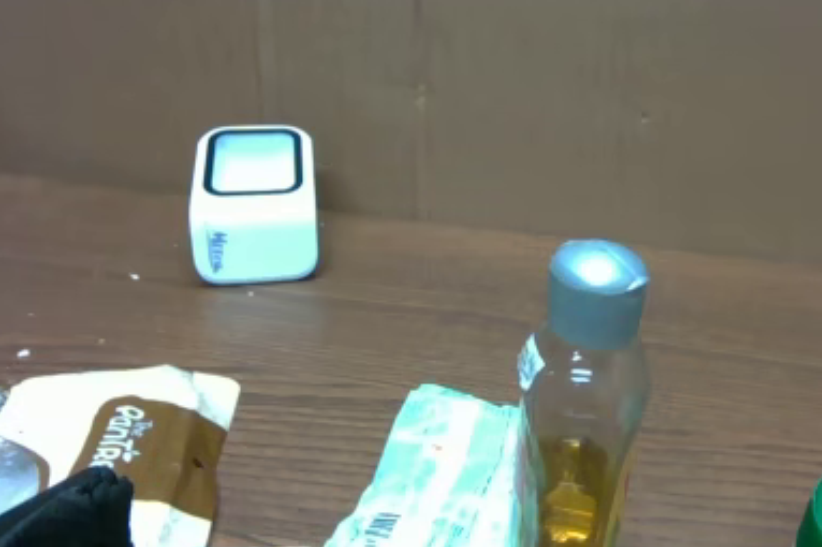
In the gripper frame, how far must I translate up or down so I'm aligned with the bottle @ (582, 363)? Shift 51 mm down.
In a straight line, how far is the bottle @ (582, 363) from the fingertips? Close to 126 mm.
